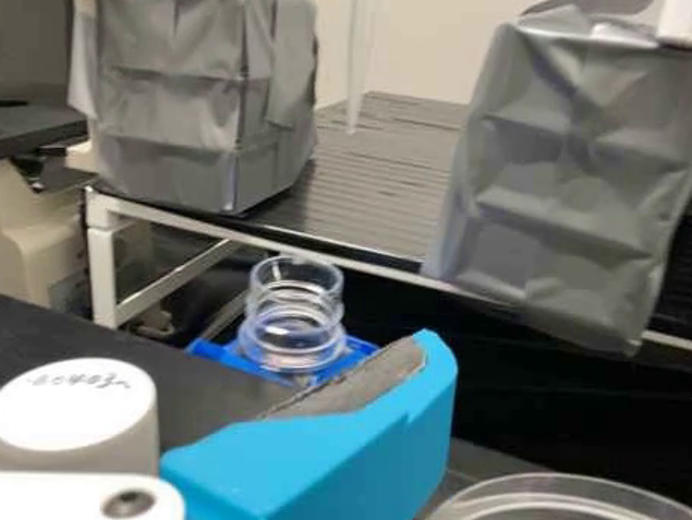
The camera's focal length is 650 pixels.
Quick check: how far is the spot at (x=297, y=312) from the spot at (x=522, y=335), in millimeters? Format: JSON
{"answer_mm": 258}

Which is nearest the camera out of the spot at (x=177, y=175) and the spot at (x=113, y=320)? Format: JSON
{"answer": "spot at (x=177, y=175)"}

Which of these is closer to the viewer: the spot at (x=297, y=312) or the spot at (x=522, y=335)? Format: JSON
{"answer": "spot at (x=297, y=312)"}

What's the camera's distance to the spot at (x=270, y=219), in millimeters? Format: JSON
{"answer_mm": 355}

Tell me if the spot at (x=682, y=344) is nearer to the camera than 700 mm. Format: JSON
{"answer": true}

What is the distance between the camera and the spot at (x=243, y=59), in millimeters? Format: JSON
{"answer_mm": 319}

